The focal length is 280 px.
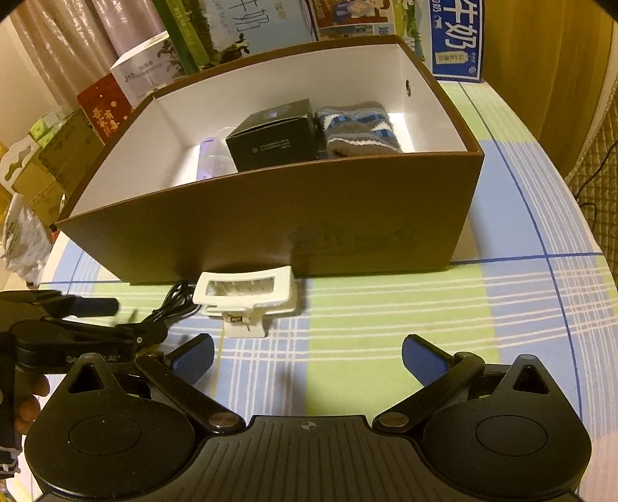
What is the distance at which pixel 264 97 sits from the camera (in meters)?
0.330

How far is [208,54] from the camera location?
33.7cm

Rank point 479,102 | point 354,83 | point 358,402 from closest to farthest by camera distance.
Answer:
point 358,402 < point 354,83 < point 479,102

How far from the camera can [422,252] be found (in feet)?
0.658

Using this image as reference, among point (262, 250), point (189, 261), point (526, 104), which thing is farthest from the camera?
point (526, 104)

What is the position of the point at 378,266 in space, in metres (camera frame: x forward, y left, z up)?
(0.221, -0.054, 0.001)

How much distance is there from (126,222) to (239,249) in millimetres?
92

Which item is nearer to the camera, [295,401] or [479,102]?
[295,401]

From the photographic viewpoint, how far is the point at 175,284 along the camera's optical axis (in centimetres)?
26.2

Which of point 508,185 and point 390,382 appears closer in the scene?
point 390,382

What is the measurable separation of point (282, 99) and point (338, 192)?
0.844 feet

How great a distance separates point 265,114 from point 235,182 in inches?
7.38

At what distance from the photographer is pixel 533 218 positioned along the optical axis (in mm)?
223

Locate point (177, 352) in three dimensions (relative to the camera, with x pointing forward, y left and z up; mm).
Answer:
(98, 50, -33)

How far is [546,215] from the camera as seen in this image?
22.1 centimetres

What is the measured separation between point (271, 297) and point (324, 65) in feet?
0.920

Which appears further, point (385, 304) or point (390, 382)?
point (385, 304)

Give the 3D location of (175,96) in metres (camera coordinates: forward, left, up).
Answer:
(0.321, 0.186, 0.239)

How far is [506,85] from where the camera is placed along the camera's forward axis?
1.413 feet

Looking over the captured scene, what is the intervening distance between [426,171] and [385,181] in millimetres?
23

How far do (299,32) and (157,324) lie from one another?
421mm

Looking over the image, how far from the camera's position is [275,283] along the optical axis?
0.221 m

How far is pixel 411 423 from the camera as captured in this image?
56 millimetres
